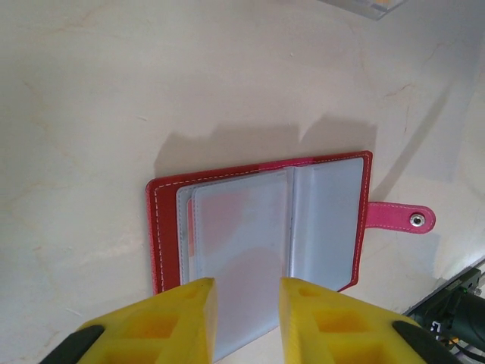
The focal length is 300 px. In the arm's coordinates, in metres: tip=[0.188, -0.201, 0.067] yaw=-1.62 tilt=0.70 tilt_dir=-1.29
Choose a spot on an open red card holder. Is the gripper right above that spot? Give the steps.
Open red card holder: pixel (326, 220)
Where the gripper would land: (181, 242)
Offset right in the image ≈ 0.096 m
Offset up in the image ≈ -0.012 m (as if seen from straight overhead; perspective puts the point's pixel above the landing spot)
Image right, in the arm's axes = (cos(yaw), sin(yaw)) = (cos(-1.62), sin(-1.62)) = (-0.049, -0.999)
Image up, in the arm's axes = (-sin(yaw), cos(yaw)) = (0.999, -0.049)
Move = offset right · image right + offset up · image up = 0.096 · (-0.049, -0.999) + (-0.012) · (0.999, -0.049) = (-0.017, -0.095) m
Target = tip + move = (0.188, -0.201) + (-0.017, -0.095) = (0.171, -0.296) m
Distance to move = √((-0.017)² + (-0.095)²) = 0.097 m
Lined up (within 0.02 m)? 0.097 ≥ 0.02, so no
